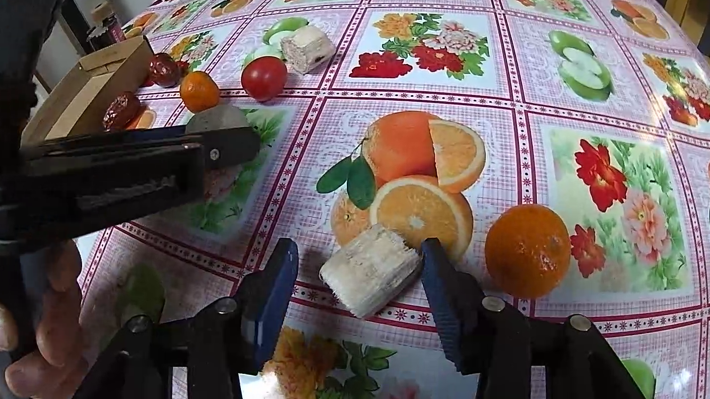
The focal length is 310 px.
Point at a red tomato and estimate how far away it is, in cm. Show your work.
Location: (263, 79)
Edge pixels: (248, 94), (281, 61)
Size in pixels = sqrt((281 - 248)**2 + (94 - 61)**2) = 47 px
Real size ~ 3.0 cm
Depth = focal length * real size / size in pixels = 310 * 3.0 / 47 = 19.8 cm
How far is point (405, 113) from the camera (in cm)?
17.5
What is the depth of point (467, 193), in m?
0.139
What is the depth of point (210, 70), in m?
0.247
